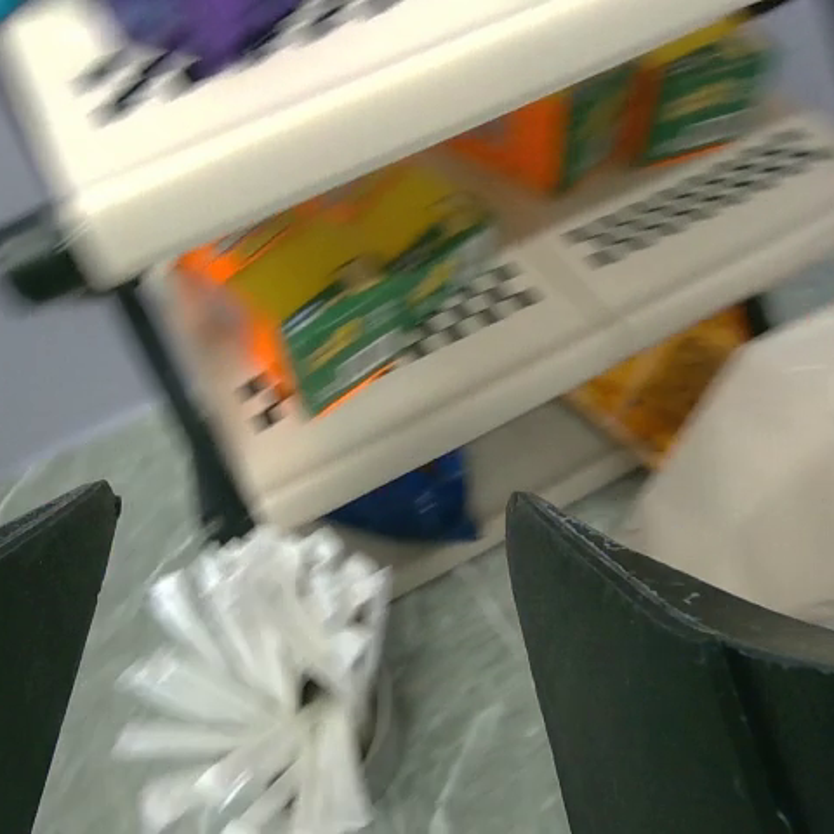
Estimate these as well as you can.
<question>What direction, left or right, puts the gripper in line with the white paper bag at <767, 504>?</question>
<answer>right</answer>
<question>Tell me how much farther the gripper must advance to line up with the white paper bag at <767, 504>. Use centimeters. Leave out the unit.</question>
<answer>11.1</answer>
